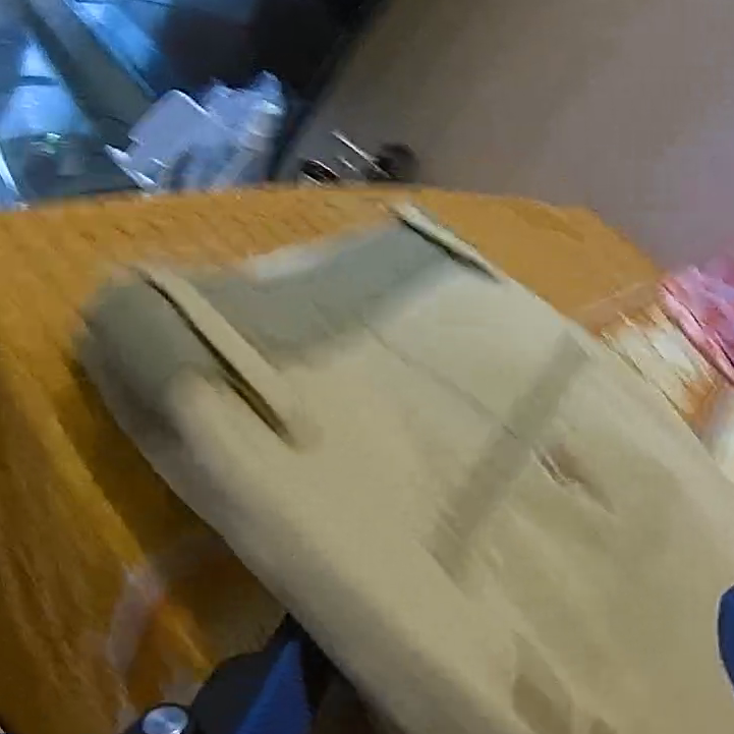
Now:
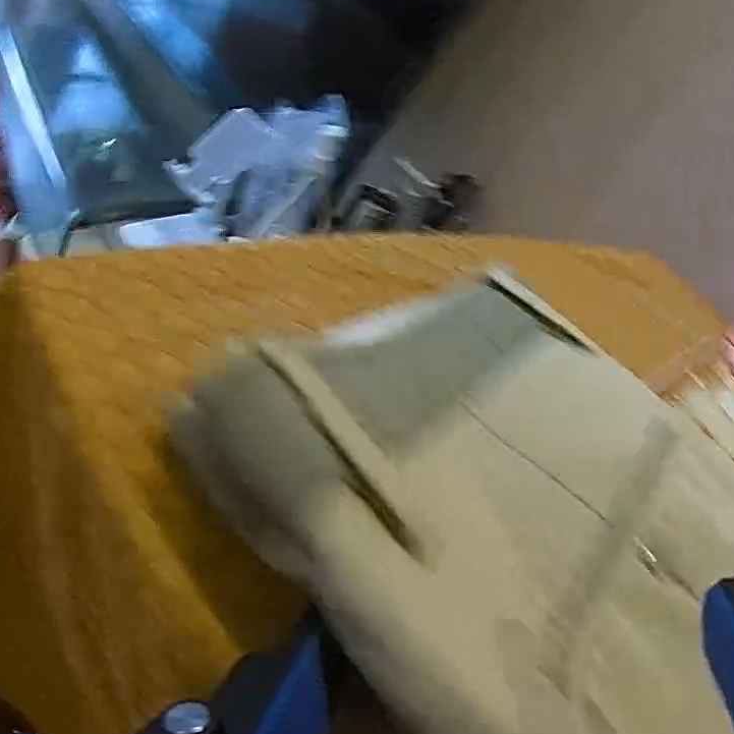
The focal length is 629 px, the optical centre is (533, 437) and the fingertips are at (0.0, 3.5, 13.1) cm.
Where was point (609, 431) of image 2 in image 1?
[514, 347]
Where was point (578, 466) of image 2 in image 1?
[479, 378]
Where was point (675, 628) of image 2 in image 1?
[584, 534]
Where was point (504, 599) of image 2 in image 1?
[403, 502]
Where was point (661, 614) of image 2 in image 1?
[567, 519]
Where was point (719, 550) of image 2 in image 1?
[641, 469]
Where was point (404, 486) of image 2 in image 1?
[284, 385]
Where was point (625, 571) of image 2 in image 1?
[527, 476]
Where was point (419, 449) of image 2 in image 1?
[310, 359]
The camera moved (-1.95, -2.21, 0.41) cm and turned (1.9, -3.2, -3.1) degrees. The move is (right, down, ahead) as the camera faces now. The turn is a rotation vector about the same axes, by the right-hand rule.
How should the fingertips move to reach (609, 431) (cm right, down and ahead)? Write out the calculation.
In image 1: (514, 347)
Lens distortion: small
Without the rotation = (514, 347) rotated by (-1.9, 3.2, 3.1) degrees = (553, 368)
Disparity in y = 368 - 431 = -63 px
Pixels from centre = 368 - 437 = -69 px
Depth = (focal length · move down - pixels from centre · move ahead) / disparity = (629 · (-2.21) - (-69) · 0.41) / (-63) = (-1390.09 - (-28.29)) / (-63) = -1361.8 / (-63) = 21.6 cm
Right of the camera = (x - centre x) · depth / focal length = (609 - 533) · 21.6 / 629 = 2.6 cm
Down from the camera = (y - centre y) · depth / focal length = (431 - 437) · 21.6 / 629 = -0.2 cm
Offset = (right, down, depth) - fingertips = (2.6, -0.2, 21.6) - (0.0, 3.5, 13.1) = (2.6, -3.7, 8.5) cm
Between the fingers? no
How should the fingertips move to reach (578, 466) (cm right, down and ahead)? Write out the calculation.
In image 1: (479, 378)
Lens distortion: small
Without the rotation = (479, 378) rotated by (-1.9, 3.2, 3.1) degrees = (517, 397)
Disparity in y = 397 - 466 = -69 px
Pixels from centre = 397 - 437 = -40 px
Depth = (focal length · move down - pixels from centre · move ahead) / disparity = (629 · (-2.21) - (-40) · 0.41) / (-69) = (-1390.09 - (-16.4)) / (-69) = -1373.69 / (-69) = 19.9 cm
Right of the camera = (x - centre x) · depth / focal length = (578 - 533) · 19.9 / 629 = 1.4 cm
Down from the camera = (y - centre y) · depth / focal length = (466 - 437) · 19.9 / 629 = 0.9 cm
Offset = (right, down, depth) - fingertips = (1.4, 0.9, 19.9) - (0.0, 3.5, 13.1) = (1.4, -2.6, 6.8) cm
Between the fingers? no
